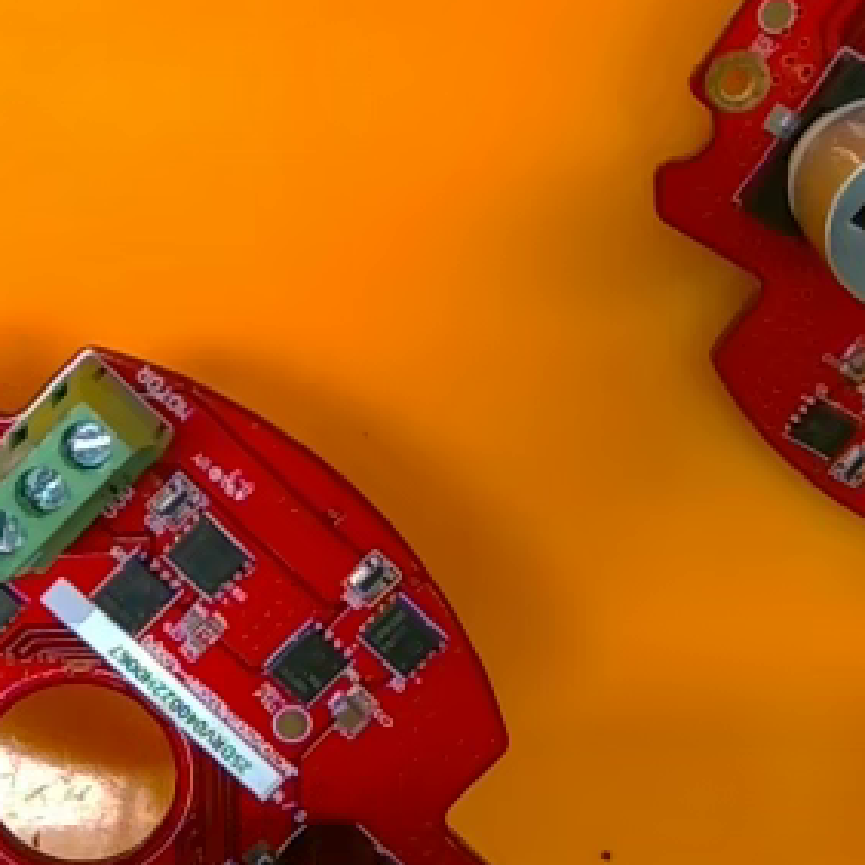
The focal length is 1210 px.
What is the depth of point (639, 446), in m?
0.13
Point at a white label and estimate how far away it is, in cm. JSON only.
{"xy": [164, 685], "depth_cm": 10.7}
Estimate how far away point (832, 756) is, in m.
0.14
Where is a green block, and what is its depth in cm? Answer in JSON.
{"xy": [41, 486], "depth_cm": 9.8}
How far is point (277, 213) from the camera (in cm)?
12.1
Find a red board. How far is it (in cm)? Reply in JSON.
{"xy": [253, 630], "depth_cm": 10.7}
